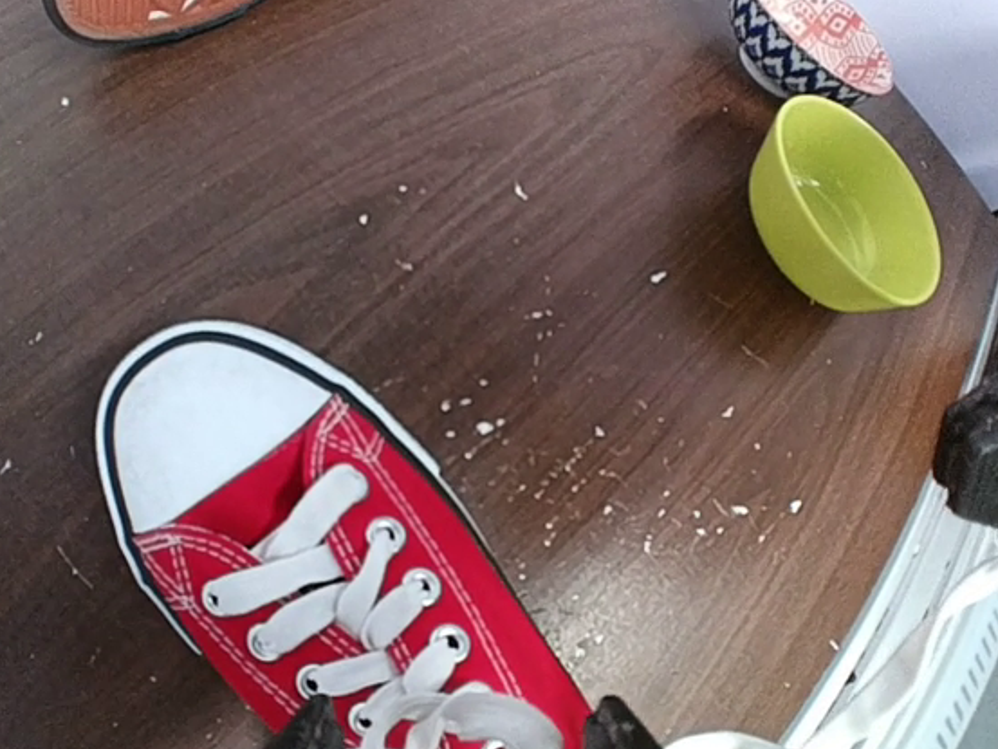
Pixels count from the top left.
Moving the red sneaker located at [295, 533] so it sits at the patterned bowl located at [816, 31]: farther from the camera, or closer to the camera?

farther

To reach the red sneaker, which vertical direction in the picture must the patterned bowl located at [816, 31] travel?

down

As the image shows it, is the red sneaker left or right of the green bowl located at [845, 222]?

left

